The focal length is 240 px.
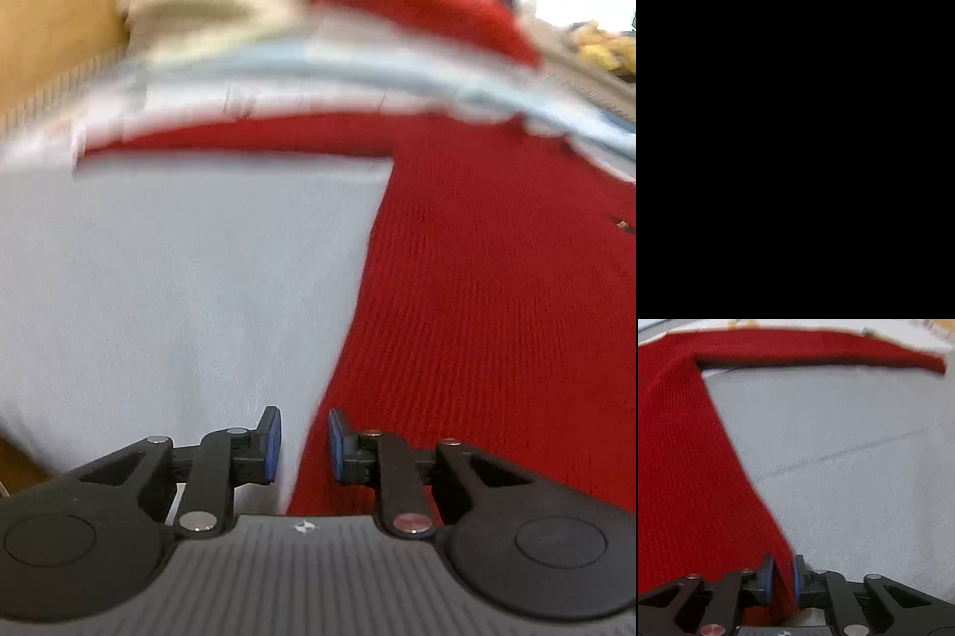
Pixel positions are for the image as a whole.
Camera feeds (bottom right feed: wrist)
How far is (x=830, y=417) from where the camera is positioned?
275mm

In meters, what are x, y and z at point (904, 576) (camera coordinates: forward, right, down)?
(0.173, 0.089, 0.078)

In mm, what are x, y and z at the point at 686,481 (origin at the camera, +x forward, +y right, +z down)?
(201, -97, 2)

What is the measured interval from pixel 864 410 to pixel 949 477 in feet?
0.417

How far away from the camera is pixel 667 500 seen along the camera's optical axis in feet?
0.623

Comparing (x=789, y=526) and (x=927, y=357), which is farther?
(x=927, y=357)

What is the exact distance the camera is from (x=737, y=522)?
0.606 feet

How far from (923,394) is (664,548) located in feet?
1.213

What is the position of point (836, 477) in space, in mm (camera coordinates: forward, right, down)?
(228, 38, -1)

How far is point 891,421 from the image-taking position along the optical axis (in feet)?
0.899

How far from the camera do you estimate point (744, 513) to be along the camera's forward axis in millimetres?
190

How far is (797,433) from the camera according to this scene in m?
0.261

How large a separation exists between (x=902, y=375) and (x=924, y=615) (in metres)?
0.368

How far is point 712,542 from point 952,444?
0.288 meters

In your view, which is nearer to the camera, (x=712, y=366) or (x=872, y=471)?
(x=872, y=471)

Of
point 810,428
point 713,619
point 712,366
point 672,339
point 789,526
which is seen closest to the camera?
point 713,619

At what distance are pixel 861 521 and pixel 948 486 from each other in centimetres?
11.4

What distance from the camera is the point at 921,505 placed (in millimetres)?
210

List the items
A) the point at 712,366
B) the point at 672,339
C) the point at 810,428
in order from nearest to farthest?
the point at 810,428, the point at 712,366, the point at 672,339

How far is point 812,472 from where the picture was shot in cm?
23.1

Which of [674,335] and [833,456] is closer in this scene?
[833,456]

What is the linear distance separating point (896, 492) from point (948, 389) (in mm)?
251

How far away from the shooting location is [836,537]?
0.193 m
